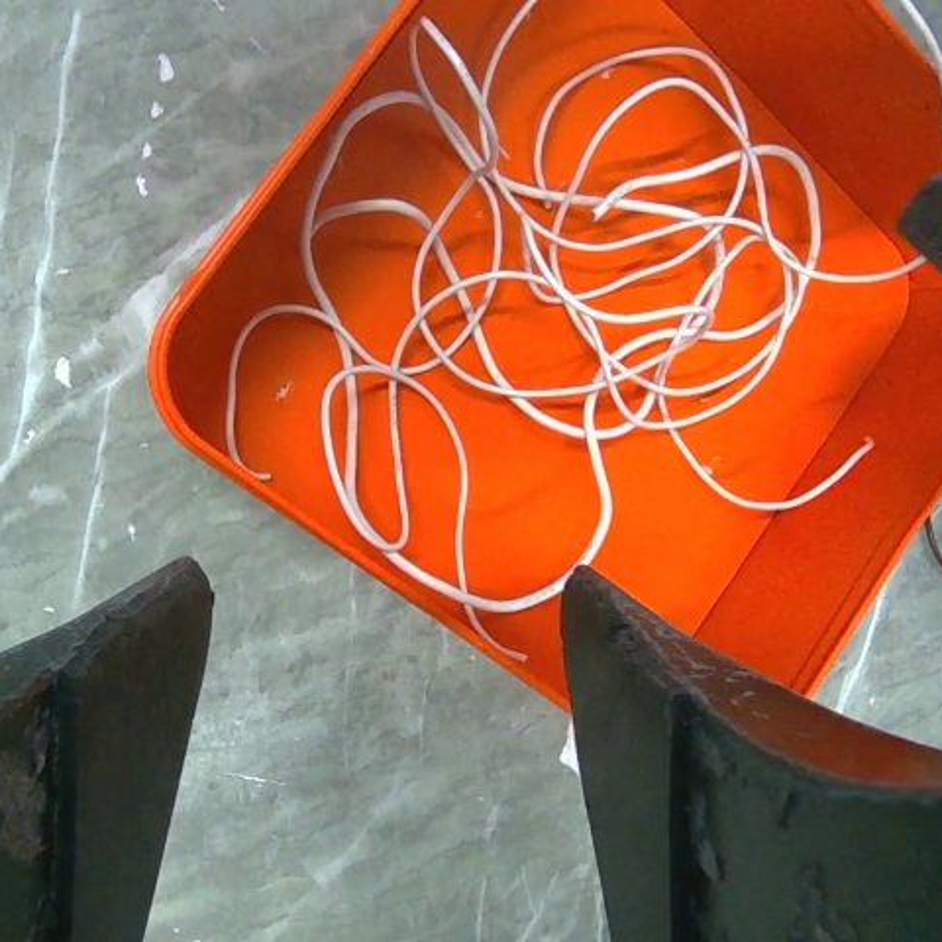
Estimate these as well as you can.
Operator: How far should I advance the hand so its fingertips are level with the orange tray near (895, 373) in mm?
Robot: Approximately 115 mm.
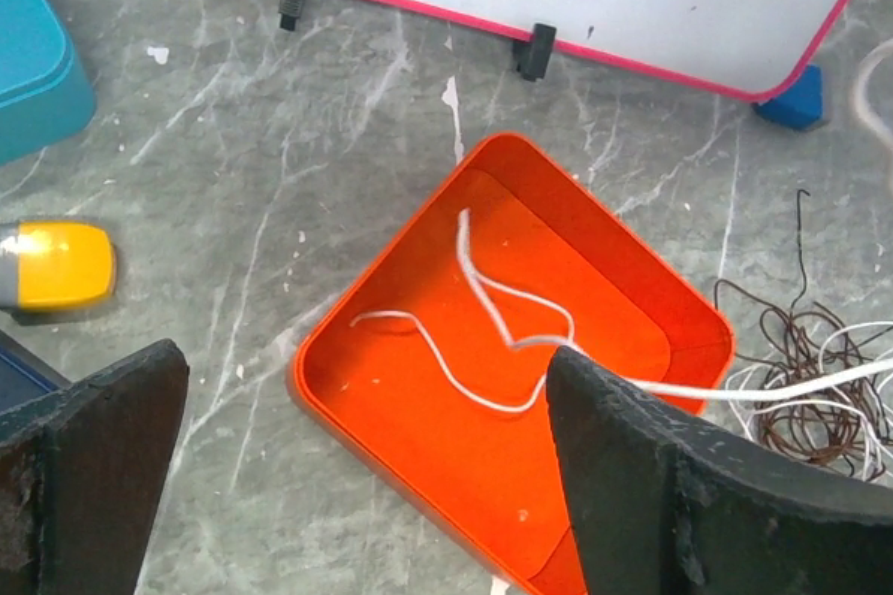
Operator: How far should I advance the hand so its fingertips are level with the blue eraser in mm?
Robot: Approximately 301 mm.
